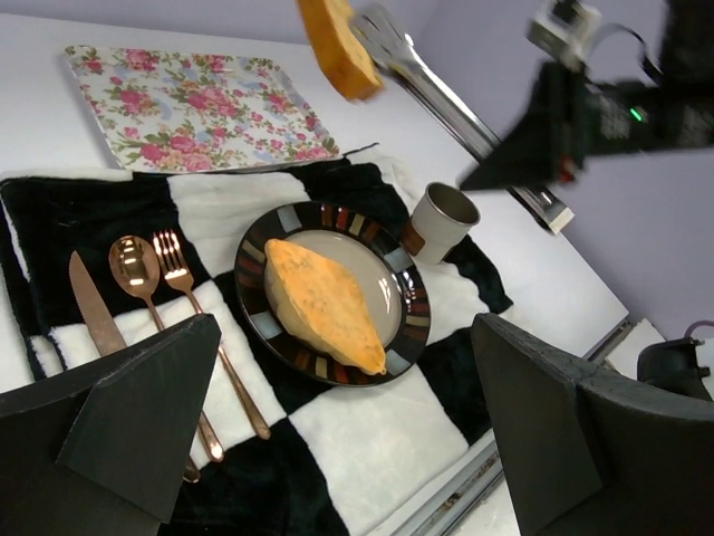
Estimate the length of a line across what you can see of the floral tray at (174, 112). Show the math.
True span ~ 28.9 cm
Edge pixels: (91, 107), (319, 122)
Apparent span = sqrt((319 - 91)**2 + (122 - 107)**2) = 228 px
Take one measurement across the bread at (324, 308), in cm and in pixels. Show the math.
True span ~ 7.8 cm
Edge pixels: (307, 341), (346, 269)
Apparent span = sqrt((346 - 307)**2 + (341 - 269)**2) = 82 px
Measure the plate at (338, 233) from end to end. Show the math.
True span ~ 21.9 cm
Edge pixels: (263, 214), (402, 373)
Apparent span = sqrt((402 - 263)**2 + (373 - 214)**2) = 211 px
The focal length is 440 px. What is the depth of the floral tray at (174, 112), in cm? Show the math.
Depth = focal length * true span / apparent span = 440 * 28.9 / 228 = 55.8 cm
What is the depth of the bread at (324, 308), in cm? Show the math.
Depth = focal length * true span / apparent span = 440 * 7.8 / 82 = 41.9 cm
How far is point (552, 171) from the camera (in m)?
0.357
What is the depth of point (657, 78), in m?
0.337
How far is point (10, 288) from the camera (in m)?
0.331
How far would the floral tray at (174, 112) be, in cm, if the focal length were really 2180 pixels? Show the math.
Depth = focal length * true span / apparent span = 2180 * 28.9 / 228 = 276.3 cm
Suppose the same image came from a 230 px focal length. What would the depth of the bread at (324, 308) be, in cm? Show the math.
Depth = focal length * true span / apparent span = 230 * 7.8 / 82 = 21.9 cm
